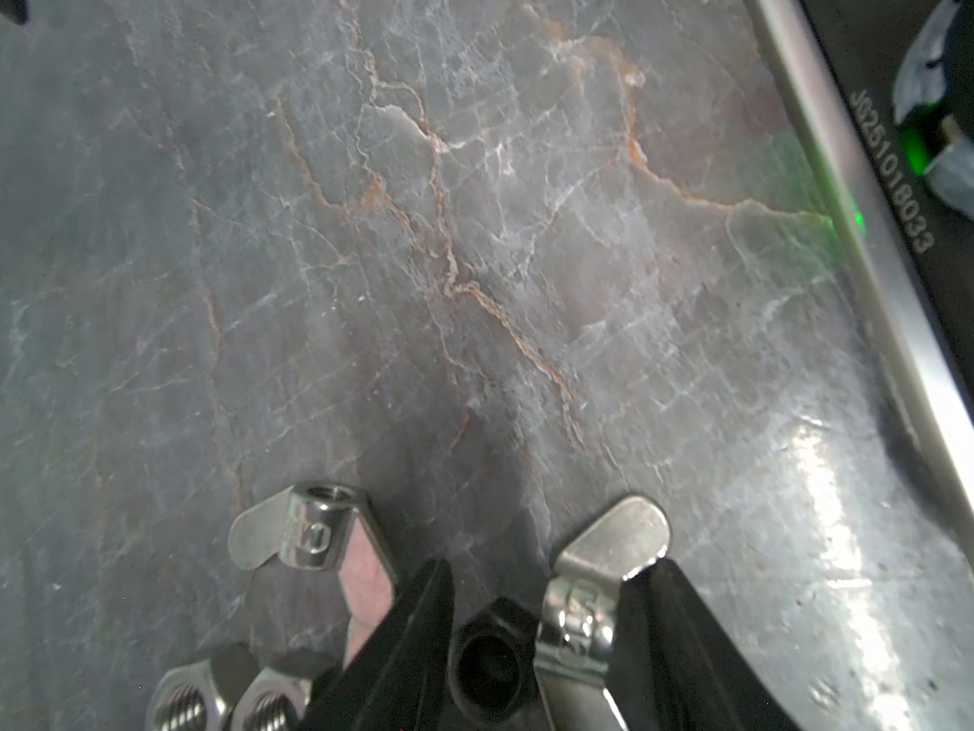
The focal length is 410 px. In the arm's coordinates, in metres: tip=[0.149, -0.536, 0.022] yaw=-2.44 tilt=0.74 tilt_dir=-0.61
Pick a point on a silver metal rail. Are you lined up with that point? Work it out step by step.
Silver metal rail: at (903, 354)
Spot straight below the gripper: (544, 589)
Gap right in the picture ≈ 0.086 m
Gap up in the picture ≈ 0.049 m
Picture right, in the arm's axes = (cos(yaw), sin(yaw)) = (cos(-2.44), sin(-2.44)) = (-0.764, -0.645)
Picture up, in the arm's axes = (-sin(yaw), cos(yaw)) = (0.645, -0.764)
Move = gap right · picture right + gap up · picture up = 0.086 · (-0.764, -0.645) + 0.049 · (0.645, -0.764) = (-0.034, -0.093) m
Goal = tip + move = (0.149, -0.536) + (-0.034, -0.093) = (0.115, -0.629) m
Distance to move = √((-0.034)² + (-0.093)²) = 0.099 m
Lined up (within 0.02 m)? 0.099 ≥ 0.02, so no
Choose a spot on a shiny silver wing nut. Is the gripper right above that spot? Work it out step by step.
Shiny silver wing nut: at (587, 588)
Spot straight below the gripper: (544, 589)
Gap right in the picture ≈ 0.010 m
Gap up in the picture ≈ 0.001 m
Picture right, in the arm's axes = (cos(yaw), sin(yaw)) = (cos(-2.44), sin(-2.44)) = (-0.764, -0.645)
Picture up, in the arm's axes = (-sin(yaw), cos(yaw)) = (0.645, -0.764)
Move = gap right · picture right + gap up · picture up = 0.010 · (-0.764, -0.645) + 0.001 · (0.645, -0.764) = (-0.007, -0.007) m
Goal = tip + move = (0.149, -0.536) + (-0.007, -0.007) = (0.142, -0.543) m
Distance to move = √((-0.007)² + (-0.007)²) = 0.010 m
Lined up (within 0.02 m)? 0.010 < 0.02, so yes
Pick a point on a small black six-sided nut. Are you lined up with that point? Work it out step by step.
Small black six-sided nut: at (492, 658)
Spot straight below the gripper: (544, 589)
Gap right in the picture ≈ -0.014 m
Gap up in the picture ≈ -0.016 m
Picture right, in the arm's axes = (cos(yaw), sin(yaw)) = (cos(-2.44), sin(-2.44)) = (-0.764, -0.645)
Picture up, in the arm's axes = (-sin(yaw), cos(yaw)) = (0.645, -0.764)
Move = gap right · picture right + gap up · picture up = -0.014 · (-0.764, -0.645) + (-0.016) · (0.645, -0.764) = (0.000, 0.021) m
Goal = tip + move = (0.149, -0.536) + (0.000, 0.021) = (0.149, -0.515) m
Distance to move = √(0.000² + 0.021²) = 0.021 m
Lined up (within 0.02 m)? 0.021 ≥ 0.02, so no
